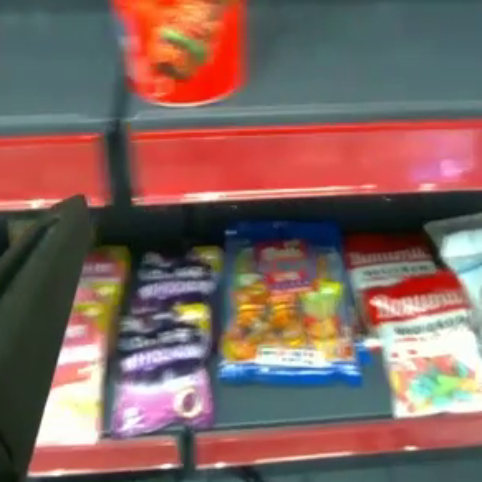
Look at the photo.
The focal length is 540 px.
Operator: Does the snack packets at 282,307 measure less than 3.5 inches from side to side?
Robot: No.
